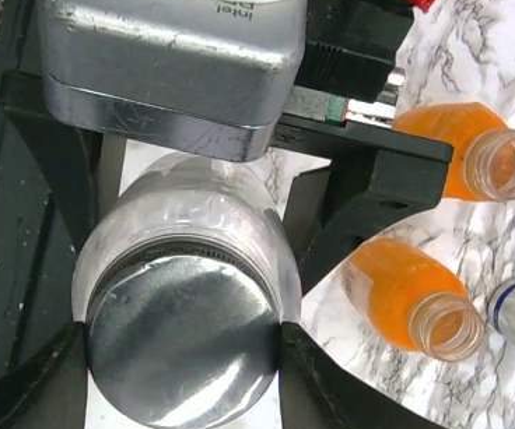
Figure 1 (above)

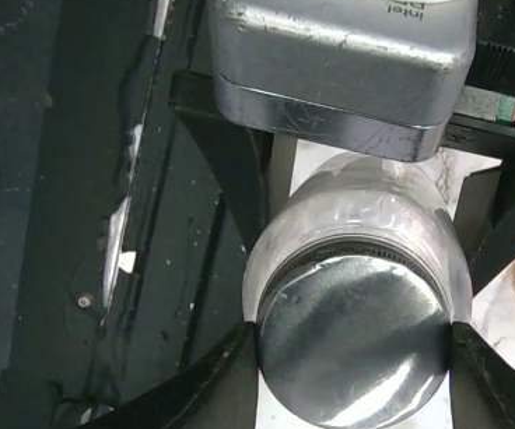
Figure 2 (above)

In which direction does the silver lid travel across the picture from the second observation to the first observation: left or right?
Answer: left
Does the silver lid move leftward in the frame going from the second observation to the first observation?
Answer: yes
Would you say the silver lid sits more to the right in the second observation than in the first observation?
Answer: yes
